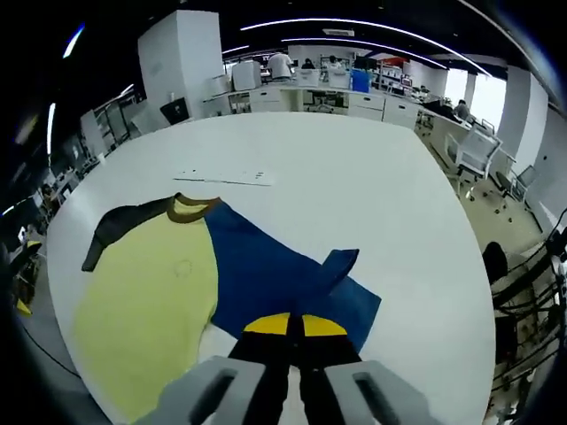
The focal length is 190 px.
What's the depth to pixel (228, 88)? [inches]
Looks like 73.2 in.
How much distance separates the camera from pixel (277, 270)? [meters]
It's roughly 0.232 m from the lens.
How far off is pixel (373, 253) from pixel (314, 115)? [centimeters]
70.3 cm
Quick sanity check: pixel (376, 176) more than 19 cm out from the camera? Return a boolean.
true
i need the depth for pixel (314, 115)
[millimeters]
It's about 710 mm away.
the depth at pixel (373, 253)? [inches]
About 9.7 in.
